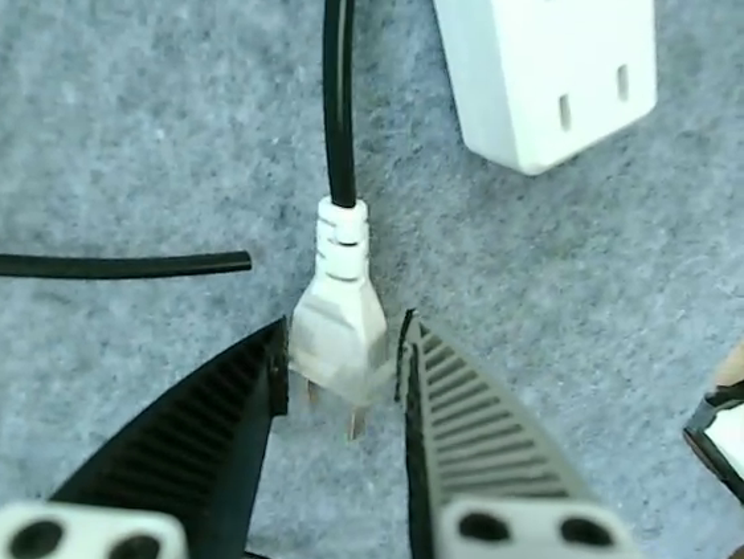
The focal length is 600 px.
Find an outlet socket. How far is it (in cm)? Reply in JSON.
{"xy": [547, 35], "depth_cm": 9.2}
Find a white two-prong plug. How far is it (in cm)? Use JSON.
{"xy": [340, 331], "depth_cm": 11.6}
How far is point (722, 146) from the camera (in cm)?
14.3
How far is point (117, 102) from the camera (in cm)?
9.7
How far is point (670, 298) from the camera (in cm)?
16.5
